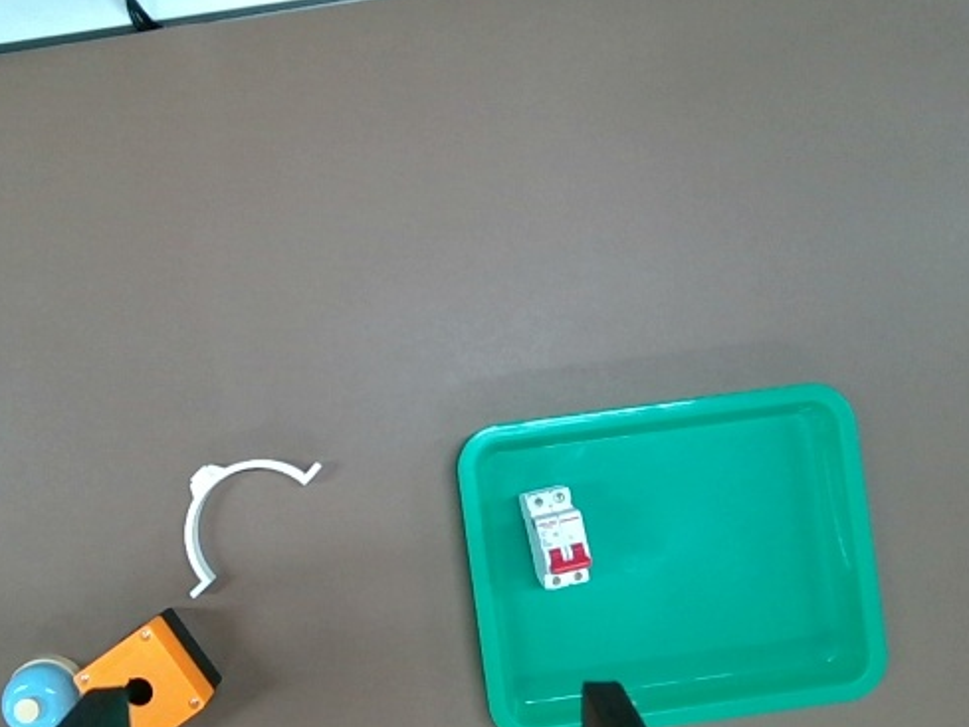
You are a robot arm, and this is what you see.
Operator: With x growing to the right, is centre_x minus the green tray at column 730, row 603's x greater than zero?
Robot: No
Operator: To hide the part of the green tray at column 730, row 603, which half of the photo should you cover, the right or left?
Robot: Right
